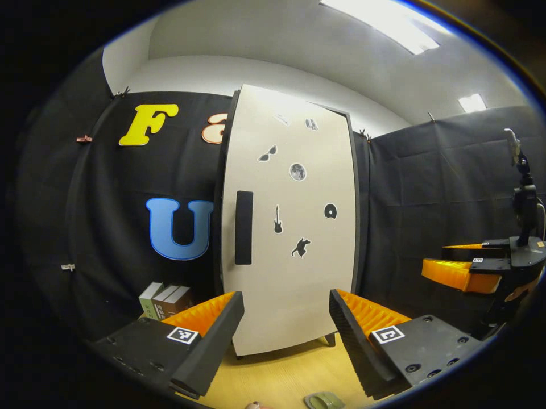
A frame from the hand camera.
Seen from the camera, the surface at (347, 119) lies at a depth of 52.5 centimetres.
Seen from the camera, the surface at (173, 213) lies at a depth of 75.3 centimetres.
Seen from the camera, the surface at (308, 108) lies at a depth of 45.8 centimetres.
